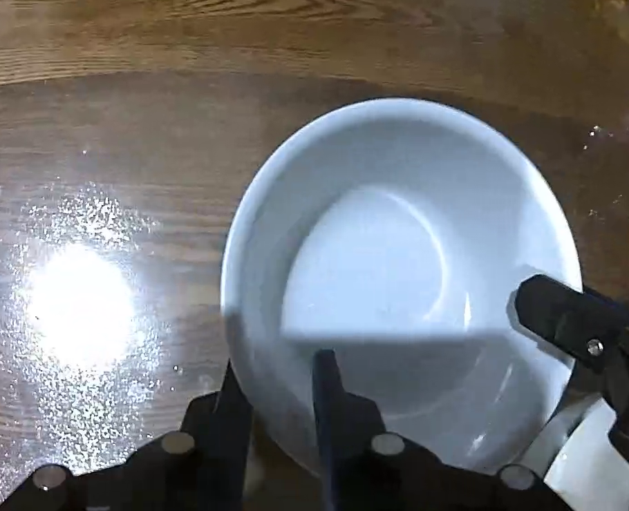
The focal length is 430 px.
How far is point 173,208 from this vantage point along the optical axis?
15.2 cm

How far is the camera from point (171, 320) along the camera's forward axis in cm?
14.3

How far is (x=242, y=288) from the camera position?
4.35 inches

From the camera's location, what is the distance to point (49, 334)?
0.429 ft

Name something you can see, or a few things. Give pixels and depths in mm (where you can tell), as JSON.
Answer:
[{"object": "large white bowl", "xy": [398, 275], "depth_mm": 154}, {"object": "smaller white bowl", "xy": [598, 483]}]

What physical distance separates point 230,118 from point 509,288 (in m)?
0.127

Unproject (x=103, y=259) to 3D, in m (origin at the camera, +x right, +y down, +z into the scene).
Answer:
(-0.077, 0.001, 0.142)

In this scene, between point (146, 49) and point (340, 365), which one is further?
point (146, 49)

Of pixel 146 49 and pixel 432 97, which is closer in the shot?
pixel 146 49

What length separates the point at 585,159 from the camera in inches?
8.20

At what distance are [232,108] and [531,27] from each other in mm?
213

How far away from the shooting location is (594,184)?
20.6 cm

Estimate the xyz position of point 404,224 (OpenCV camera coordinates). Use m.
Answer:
(0.033, -0.012, 0.156)

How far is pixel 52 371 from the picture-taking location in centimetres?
12.8

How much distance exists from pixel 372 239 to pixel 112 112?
0.387ft

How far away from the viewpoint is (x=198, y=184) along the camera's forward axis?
15.6cm

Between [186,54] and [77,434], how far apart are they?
0.163 meters

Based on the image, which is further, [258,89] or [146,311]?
[258,89]
